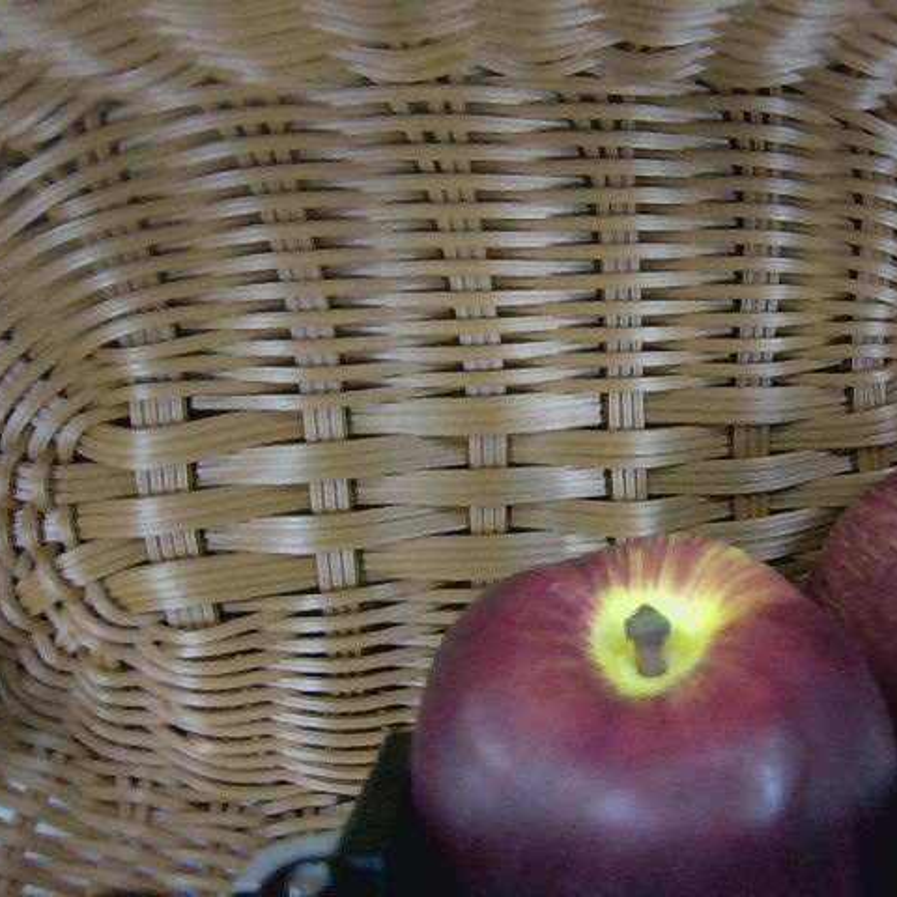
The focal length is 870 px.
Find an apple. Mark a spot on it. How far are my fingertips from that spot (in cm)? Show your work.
Where the fingertips would meet: at (643, 761), depth ≈ 16.0 cm
Apple: at (647, 724), depth ≈ 12.4 cm
Ahead = object depth - fingertip depth = 12.4 - 16.0 = -3.6 cm
Right of the fingertips ≈ -0.2 cm
Down from the fingertips ≈ -1.8 cm
Total distance = √(ahead² + right² + down²) = √((-3.6)² + (-0.2)² + (-1.8)²) = 4.0 cm
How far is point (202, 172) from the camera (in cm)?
17.0
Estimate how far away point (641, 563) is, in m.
0.15
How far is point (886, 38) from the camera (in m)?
0.17
